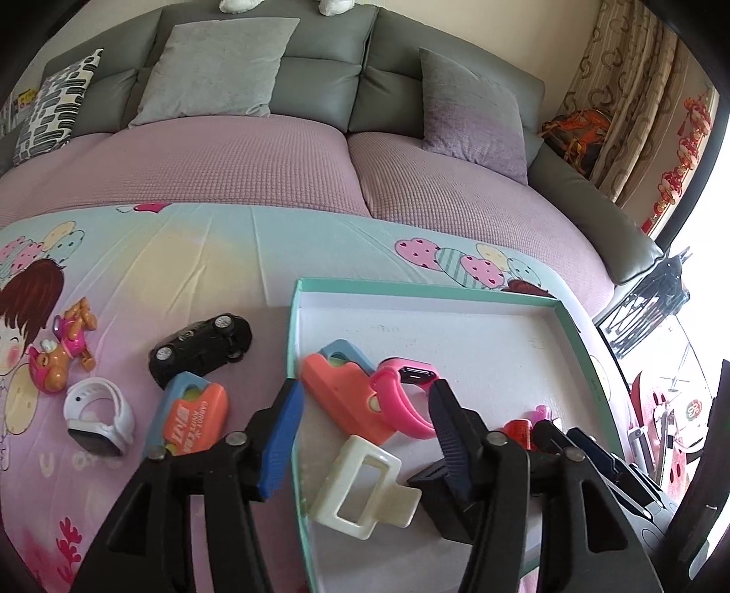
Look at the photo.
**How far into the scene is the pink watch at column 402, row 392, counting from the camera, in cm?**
It's about 14.8 centimetres away.

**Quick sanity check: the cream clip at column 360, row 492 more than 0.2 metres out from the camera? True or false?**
False

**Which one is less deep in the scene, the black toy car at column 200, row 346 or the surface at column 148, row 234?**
The closer one is the black toy car at column 200, row 346.

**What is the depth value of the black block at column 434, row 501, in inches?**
The black block at column 434, row 501 sits about 4.9 inches away.

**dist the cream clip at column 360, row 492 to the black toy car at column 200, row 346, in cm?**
Straight line: 12.9 centimetres.

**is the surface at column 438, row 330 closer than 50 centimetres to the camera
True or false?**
True

